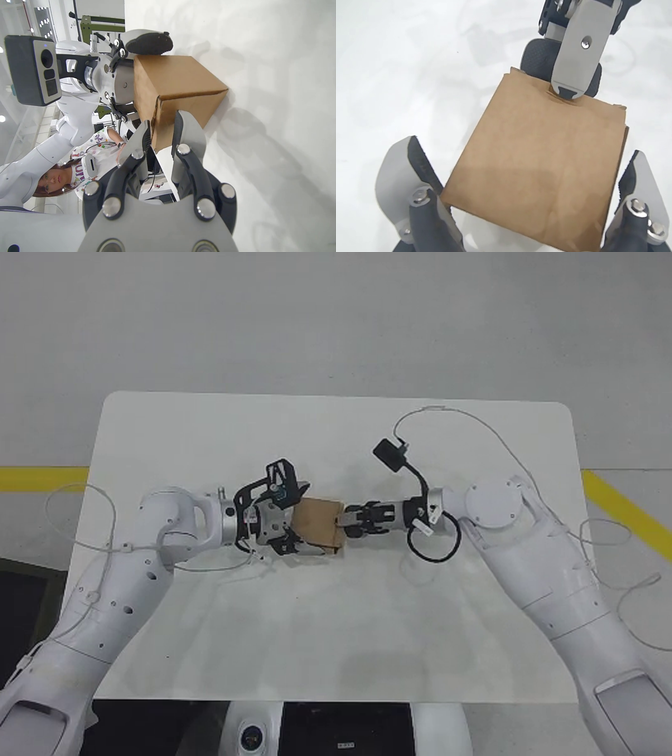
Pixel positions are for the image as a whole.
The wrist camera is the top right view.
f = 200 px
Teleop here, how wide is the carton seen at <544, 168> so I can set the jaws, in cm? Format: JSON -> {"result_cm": 8.0}
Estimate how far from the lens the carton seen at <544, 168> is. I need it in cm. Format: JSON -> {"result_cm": 9.9}
